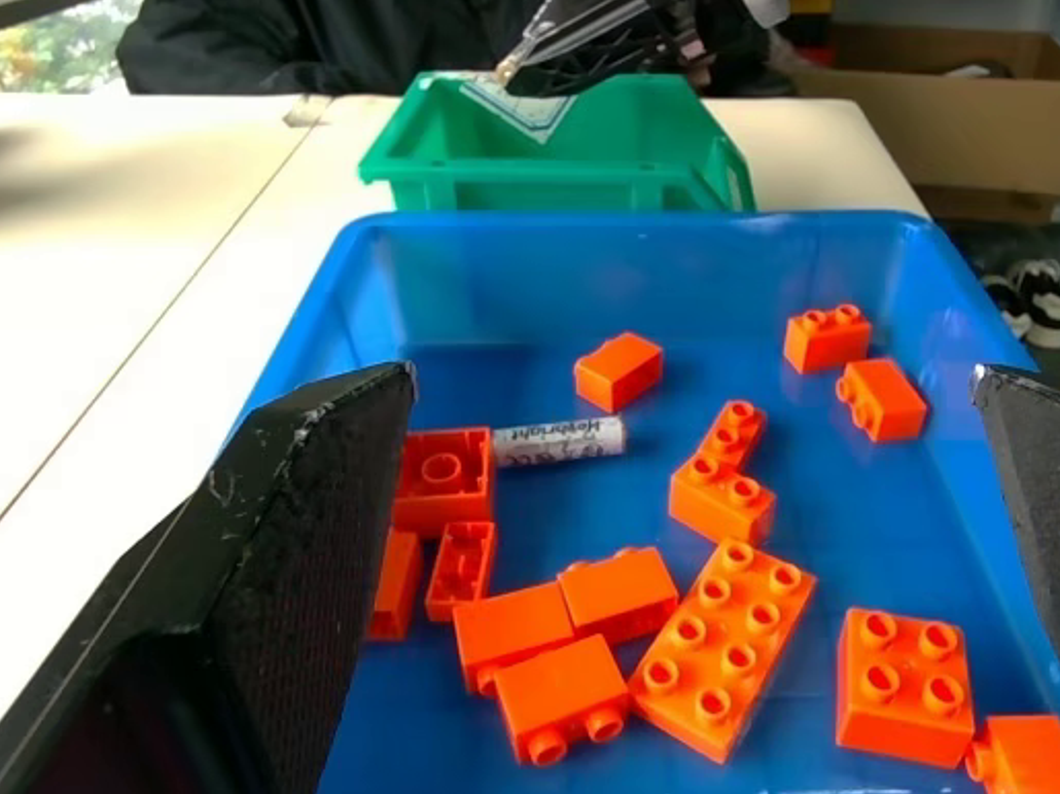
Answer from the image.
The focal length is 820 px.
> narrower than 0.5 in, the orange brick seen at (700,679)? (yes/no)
No
